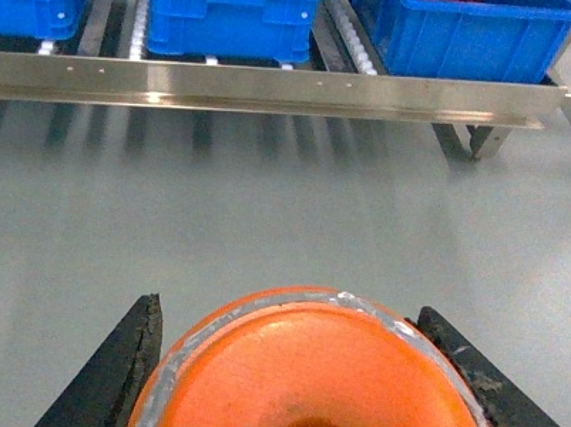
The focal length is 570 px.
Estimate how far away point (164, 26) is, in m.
1.07
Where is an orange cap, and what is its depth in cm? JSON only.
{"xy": [306, 387], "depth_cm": 6.7}
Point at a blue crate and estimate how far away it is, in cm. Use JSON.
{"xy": [506, 37], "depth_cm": 108.5}
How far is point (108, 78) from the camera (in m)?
1.06
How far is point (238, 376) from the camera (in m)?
0.07
